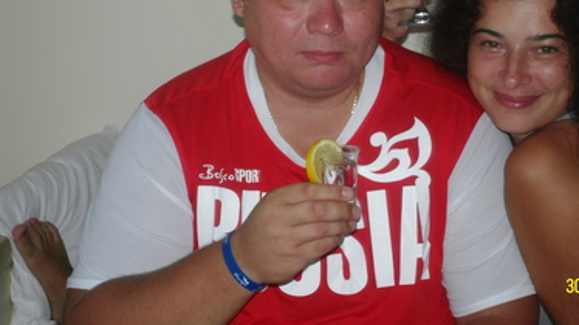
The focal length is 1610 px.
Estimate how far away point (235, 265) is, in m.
1.724
